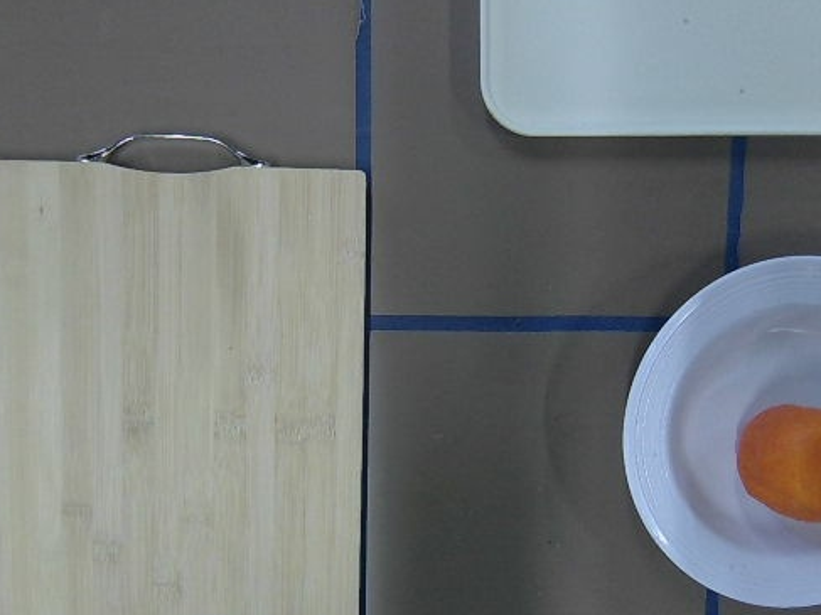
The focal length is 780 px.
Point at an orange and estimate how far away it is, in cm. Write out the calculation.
Position in the image: (806, 464)
Edge pixels: (797, 517), (815, 407)
Size in the image = sqrt((815 - 797)^2 + (517 - 407)^2) = 111 px
Physical size: about 6.7 cm
Distance = focal length * physical size / size in the image = 780 * 6.7 / 111 = 47.1 cm
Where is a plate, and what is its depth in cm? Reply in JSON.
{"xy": [811, 331], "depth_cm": 50.1}
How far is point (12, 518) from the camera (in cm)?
50.0
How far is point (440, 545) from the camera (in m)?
0.52
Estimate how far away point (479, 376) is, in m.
0.51
